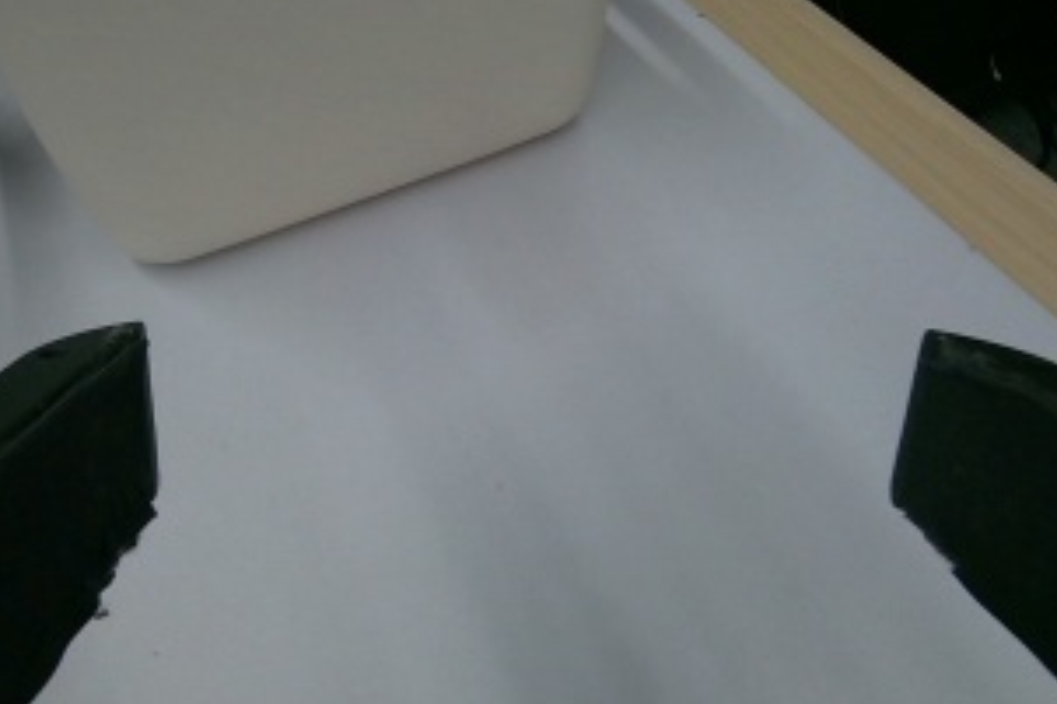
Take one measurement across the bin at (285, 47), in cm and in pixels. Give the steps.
Real size: about 23.6 cm
Edges: (1, 66), (593, 66)
Apparent size = 593 - 1 = 592 px
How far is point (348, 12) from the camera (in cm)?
26.8
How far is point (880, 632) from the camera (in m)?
0.240
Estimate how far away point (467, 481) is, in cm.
27.5
